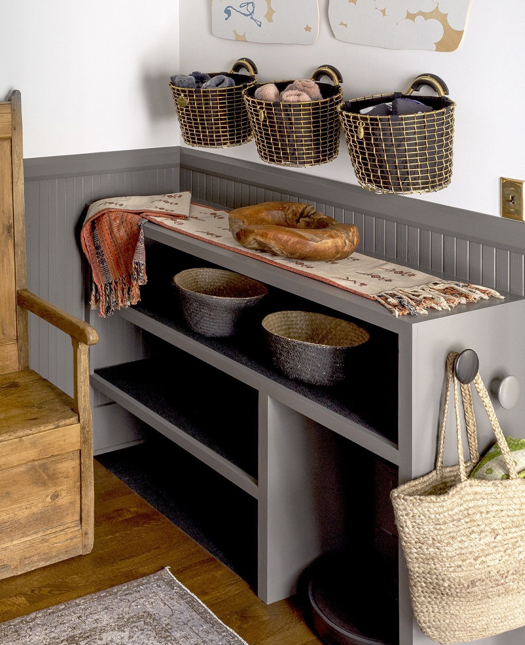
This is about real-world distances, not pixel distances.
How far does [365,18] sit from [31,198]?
4.01 feet

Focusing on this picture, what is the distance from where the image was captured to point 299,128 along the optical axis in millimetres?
2068

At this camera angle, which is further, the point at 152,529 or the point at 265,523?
the point at 152,529

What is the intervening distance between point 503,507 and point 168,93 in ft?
6.18

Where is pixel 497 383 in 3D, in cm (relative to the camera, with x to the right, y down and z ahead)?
(51, 13, 175)

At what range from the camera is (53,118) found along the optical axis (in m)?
2.63

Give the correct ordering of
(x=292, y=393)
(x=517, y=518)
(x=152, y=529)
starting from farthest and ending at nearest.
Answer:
(x=152, y=529) → (x=292, y=393) → (x=517, y=518)

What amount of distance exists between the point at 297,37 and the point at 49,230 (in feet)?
3.39

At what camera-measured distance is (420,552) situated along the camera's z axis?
1624 mm

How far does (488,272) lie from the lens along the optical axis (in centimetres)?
187

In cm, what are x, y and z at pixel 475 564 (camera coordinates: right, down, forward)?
(42, 48, 161)

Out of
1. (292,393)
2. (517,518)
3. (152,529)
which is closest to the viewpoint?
(517,518)

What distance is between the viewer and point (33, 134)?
2607 mm

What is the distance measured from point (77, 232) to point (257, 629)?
1.43 metres

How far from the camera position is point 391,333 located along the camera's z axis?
2153mm

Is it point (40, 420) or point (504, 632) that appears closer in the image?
point (504, 632)

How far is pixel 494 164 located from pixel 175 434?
3.96 ft

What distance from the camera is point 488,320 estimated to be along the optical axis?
1718 millimetres

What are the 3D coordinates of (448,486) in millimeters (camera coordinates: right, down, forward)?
(390, 346, 1706)

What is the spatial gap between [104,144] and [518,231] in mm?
1517

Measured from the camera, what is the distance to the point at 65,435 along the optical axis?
2.20 m

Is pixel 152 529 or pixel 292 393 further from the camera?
pixel 152 529

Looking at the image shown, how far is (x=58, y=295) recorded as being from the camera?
2.77 m
